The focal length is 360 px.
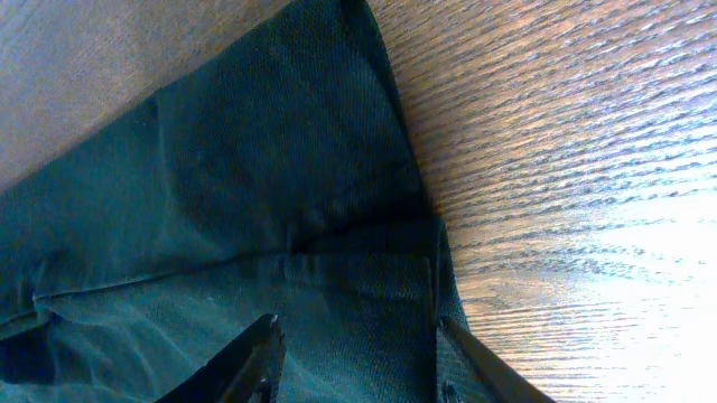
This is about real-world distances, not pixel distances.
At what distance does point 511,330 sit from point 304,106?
0.093 meters

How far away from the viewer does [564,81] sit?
85 millimetres

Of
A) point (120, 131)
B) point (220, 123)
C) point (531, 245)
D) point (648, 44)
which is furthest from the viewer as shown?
point (120, 131)

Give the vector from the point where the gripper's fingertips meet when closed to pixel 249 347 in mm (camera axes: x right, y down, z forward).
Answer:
(-21, -5, -22)

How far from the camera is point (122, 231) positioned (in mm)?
178

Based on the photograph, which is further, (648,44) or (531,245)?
(531,245)

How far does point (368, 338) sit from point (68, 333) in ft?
0.801

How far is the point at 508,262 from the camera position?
0.342 ft

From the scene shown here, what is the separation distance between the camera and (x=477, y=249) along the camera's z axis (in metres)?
0.107

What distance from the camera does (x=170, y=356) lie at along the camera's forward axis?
19.6cm

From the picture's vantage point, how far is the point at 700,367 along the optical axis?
0.300ft

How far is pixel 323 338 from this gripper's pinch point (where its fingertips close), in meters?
0.032

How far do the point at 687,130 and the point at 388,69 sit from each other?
0.231 ft

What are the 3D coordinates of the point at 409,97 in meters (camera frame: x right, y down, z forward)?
(0.015, -0.029, 0.102)

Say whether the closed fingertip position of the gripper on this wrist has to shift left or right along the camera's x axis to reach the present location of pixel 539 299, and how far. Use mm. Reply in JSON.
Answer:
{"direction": "right", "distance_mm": 53}

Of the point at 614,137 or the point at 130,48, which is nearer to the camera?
the point at 614,137

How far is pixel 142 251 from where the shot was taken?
0.171 meters

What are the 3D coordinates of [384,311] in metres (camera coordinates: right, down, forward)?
(0.009, 0.034, 0.112)

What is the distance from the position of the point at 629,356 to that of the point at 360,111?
10.0 centimetres

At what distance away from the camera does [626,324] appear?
96 millimetres

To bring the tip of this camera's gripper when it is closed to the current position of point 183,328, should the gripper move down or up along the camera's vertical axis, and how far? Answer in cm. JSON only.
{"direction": "down", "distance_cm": 2.7}

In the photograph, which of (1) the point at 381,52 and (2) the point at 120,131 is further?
(2) the point at 120,131

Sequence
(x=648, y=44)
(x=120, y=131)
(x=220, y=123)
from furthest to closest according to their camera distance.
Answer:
(x=120, y=131) → (x=220, y=123) → (x=648, y=44)

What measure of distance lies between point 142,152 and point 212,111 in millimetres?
52

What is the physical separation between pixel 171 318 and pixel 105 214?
0.207 feet

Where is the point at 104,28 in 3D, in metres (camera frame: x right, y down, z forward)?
(-0.102, -0.070, 0.146)

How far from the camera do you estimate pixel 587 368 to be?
10.4cm
